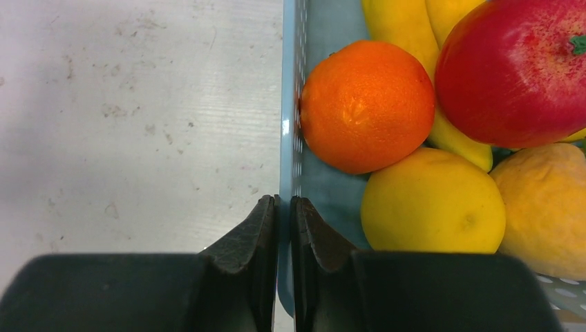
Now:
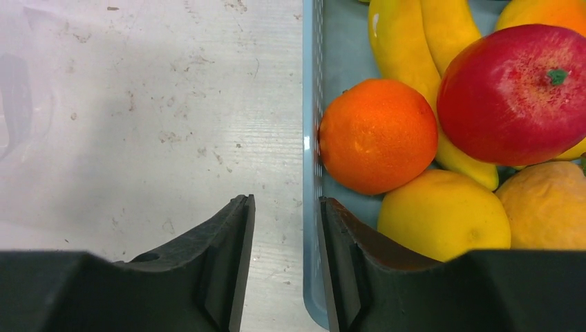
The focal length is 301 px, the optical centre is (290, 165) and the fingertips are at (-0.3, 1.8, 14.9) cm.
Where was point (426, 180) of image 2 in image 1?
[419, 159]
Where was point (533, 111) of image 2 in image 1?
[548, 84]
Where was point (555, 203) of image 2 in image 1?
[554, 188]
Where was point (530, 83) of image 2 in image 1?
[548, 51]
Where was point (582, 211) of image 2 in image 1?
[582, 198]
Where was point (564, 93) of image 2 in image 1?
[585, 64]
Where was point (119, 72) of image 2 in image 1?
[54, 33]
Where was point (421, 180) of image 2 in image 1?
[413, 158]
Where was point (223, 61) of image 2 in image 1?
[176, 27]
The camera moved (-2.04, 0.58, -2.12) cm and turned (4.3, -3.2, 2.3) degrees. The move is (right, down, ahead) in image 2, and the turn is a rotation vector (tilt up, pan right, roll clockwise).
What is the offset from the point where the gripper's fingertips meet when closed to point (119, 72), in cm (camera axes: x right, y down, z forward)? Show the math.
Same point in image 1: (54, 33)
Lens distortion: small
Without the rotation = (54, 33) rotated by (-4.3, 3.2, -2.3) degrees = (82, 72)
Disparity in x = 82 − 119 = -37 px
Pixels from centre = 82 − 290 = -208 px
Depth = (focal length × move right − pixels from centre × move ahead) ÷ disparity = (301 × (-2.04) − (-208) × (-2.12)) ÷ (-37) = (-614.04 − 440.96) ÷ (-37) = -1055 ÷ (-37) = 28.5 cm
Right of the camera ≈ -16.4 cm
Down from the camera ≈ -8.9 cm
Offset = (right, down, depth) − fingertips = (-16.4, -8.9, 28.5) − (-0.3, 1.8, 14.9) = (-16.1, -10.7, 13.6) cm
Between the fingers? no
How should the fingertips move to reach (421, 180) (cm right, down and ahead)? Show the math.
Same point in image 1: (413, 158)
Lens distortion: too large to triangulate
Depth by eye ≈ 18.3 cm
Right of the camera = (x − centre x) × depth ÷ focal length = (421 − 290) × 18.3 ÷ 301 = 8.0 cm
Down from the camera = (y − centre y) × depth ÷ focal length = (180 − 165) × 18.3 ÷ 301 = 0.9 cm
Offset = (right, down, depth) − fingertips = (8.0, 0.9, 18.3) − (-0.3, 1.8, 14.9) = (8.3, -0.9, 3.4) cm
Between the fingers? no
